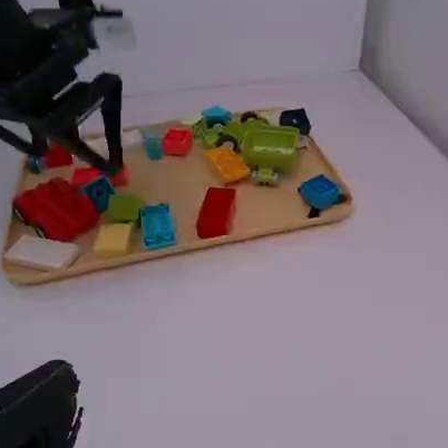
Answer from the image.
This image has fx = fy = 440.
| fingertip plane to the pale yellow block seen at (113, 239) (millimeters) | 321 |
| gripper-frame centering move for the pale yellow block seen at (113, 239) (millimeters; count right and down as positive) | -176, 136 |
